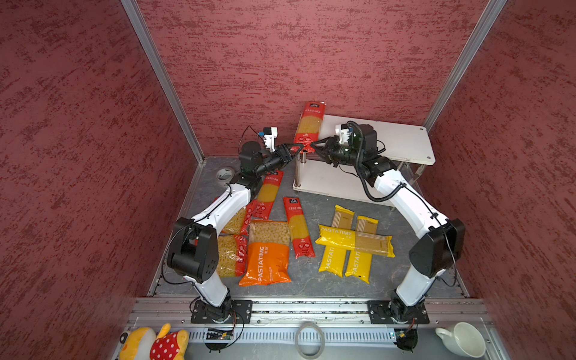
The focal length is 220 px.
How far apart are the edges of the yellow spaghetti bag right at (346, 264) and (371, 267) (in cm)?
9.8
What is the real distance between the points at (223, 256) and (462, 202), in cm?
97.0
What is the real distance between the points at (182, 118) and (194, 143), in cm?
15.7
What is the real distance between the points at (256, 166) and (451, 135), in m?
0.853
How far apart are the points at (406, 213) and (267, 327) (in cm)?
59.0
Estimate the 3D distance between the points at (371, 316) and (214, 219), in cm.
63.6
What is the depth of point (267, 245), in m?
0.865
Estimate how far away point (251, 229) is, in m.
0.918
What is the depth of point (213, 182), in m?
1.109
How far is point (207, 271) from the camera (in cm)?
47.4
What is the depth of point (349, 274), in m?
0.822
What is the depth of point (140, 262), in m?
0.794
